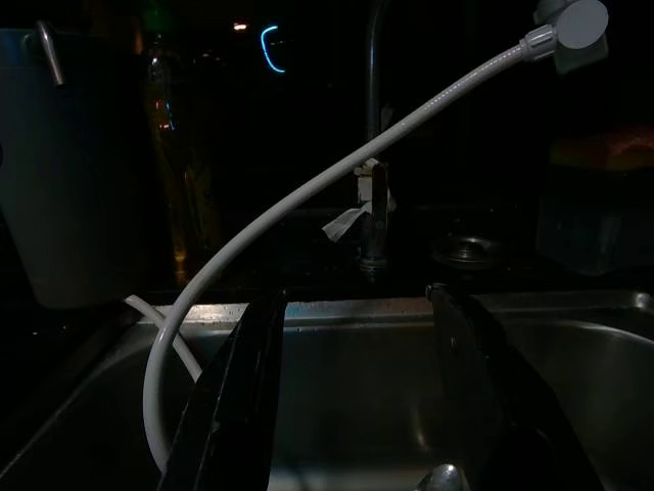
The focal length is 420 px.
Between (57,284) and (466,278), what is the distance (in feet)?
1.309

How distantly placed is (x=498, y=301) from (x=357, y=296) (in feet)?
0.444

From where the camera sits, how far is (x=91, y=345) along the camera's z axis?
0.362 meters

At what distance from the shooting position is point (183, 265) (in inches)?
17.52

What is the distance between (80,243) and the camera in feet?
1.236

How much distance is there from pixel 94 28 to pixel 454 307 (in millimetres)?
450

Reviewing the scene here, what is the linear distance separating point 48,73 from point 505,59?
364mm

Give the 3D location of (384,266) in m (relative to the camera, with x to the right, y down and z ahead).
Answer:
(0.058, 0.025, 0.436)

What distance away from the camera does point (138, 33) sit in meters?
0.373

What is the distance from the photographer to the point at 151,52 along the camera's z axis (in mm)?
375

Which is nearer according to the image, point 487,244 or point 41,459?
point 41,459

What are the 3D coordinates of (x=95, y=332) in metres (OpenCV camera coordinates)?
(-0.216, 0.083, 0.375)

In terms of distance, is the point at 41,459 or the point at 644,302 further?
the point at 644,302

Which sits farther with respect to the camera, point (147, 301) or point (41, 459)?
point (147, 301)

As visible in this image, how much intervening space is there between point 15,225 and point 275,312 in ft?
1.276

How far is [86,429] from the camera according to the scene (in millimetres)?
318

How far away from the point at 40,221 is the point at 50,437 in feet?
0.605

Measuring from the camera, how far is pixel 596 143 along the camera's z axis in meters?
0.428

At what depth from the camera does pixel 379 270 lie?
0.431 m

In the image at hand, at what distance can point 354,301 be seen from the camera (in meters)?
0.390

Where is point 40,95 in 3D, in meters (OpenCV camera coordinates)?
(-0.236, -0.120, 0.330)
